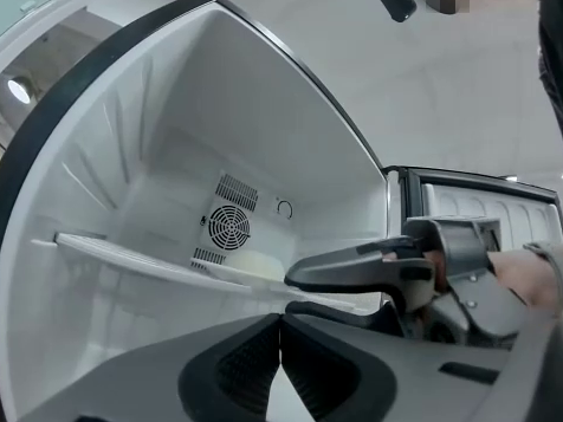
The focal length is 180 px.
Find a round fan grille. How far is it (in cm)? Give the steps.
Location: (230, 224)
Endpoints: (228, 206), (228, 250)
Size in pixels = 250 − 206 = 44 px
True size ≈ 8.0 cm
Distance = focal length × true size / size in pixels = 180 × 8.0 / 44 = 32.7 cm
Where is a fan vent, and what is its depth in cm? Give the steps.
Location: (232, 190)
Endpoints: (219, 183), (256, 201)
Size in pixels = √((256 − 219)² + (201 − 183)²) = 41 px
True size ≈ 8.2 cm
Distance = focal length × true size / size in pixels = 180 × 8.2 / 41 = 36.0 cm
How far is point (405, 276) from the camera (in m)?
0.096
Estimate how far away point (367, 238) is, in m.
0.292
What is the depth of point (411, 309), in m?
0.096
